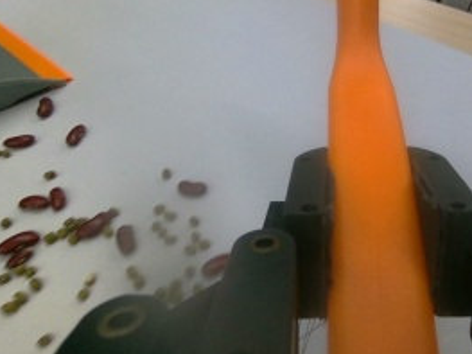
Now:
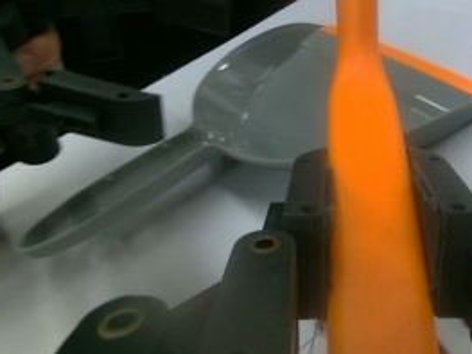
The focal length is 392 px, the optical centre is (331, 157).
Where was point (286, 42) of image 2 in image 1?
out of view
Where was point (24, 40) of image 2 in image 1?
out of view
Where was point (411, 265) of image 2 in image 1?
moved
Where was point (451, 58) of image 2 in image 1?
[56, 44]
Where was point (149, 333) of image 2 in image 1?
on the gripper
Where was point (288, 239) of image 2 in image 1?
on the gripper
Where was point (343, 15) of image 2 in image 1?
moved
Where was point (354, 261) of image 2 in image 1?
moved
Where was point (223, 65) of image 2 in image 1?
out of view
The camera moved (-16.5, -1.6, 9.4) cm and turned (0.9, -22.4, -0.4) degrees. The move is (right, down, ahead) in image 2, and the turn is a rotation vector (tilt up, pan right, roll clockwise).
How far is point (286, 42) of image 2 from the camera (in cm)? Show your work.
In image 1: out of view, so can't triangulate
Estimated depth ≈ 32.3 cm
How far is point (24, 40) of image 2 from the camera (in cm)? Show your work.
In image 1: out of view, so can't triangulate
Estimated depth ≈ 16.7 cm
